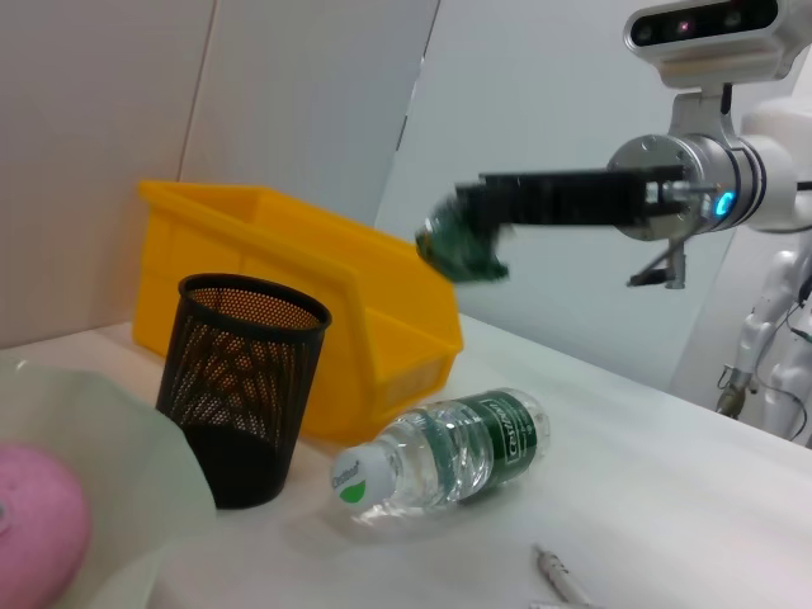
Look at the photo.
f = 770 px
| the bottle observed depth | 44.7 cm. |
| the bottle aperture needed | 5.7 cm. |
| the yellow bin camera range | 60.2 cm. |
